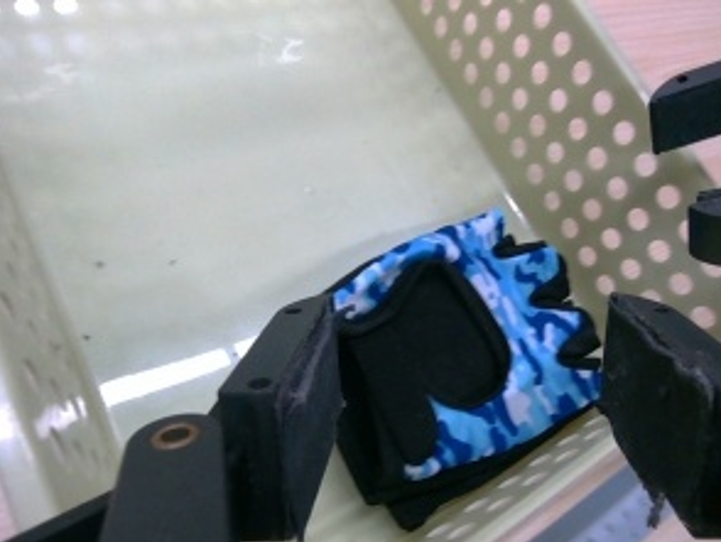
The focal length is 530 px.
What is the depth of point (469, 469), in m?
0.177
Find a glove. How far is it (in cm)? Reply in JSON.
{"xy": [464, 337], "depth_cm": 19.2}
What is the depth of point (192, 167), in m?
0.206
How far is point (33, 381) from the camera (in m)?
0.105
